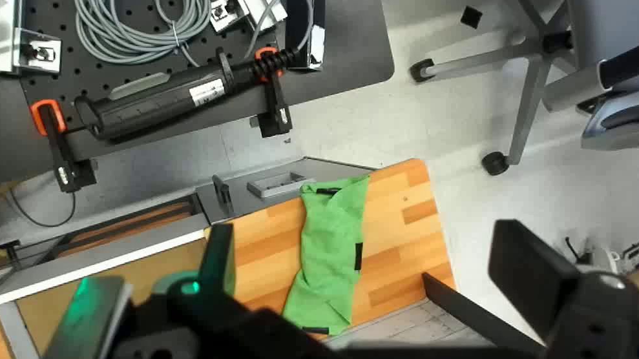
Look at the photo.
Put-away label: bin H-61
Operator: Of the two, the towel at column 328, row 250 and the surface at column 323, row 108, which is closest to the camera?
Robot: the towel at column 328, row 250
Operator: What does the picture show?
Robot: A robot gripper's view looks down on a green cloth on a wooden surface, near a dark table with a clamped black tool and a coiled cable, with a chair base on the floor.
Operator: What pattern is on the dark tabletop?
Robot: rows of small holes
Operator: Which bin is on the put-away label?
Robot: The label says bin H-61.
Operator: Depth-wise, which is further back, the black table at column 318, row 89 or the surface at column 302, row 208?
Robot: the surface at column 302, row 208
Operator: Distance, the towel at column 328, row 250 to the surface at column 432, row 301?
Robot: 21.4 cm
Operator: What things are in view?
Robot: green cloth, wooden board, coiled cable, black handheld tool, orange-and-black clamps, dark table, chair base, gripper
